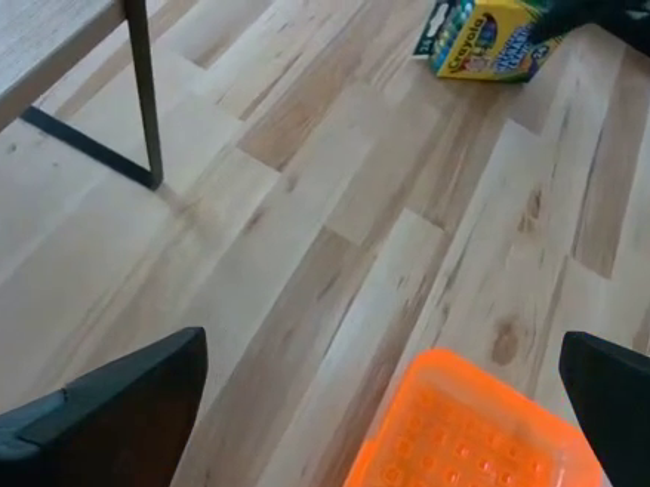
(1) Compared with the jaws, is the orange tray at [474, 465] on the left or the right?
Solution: right
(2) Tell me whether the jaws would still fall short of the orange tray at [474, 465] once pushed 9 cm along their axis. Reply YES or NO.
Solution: YES
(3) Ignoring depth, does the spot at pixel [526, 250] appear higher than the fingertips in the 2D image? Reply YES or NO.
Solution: YES
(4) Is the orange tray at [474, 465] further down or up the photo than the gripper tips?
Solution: down
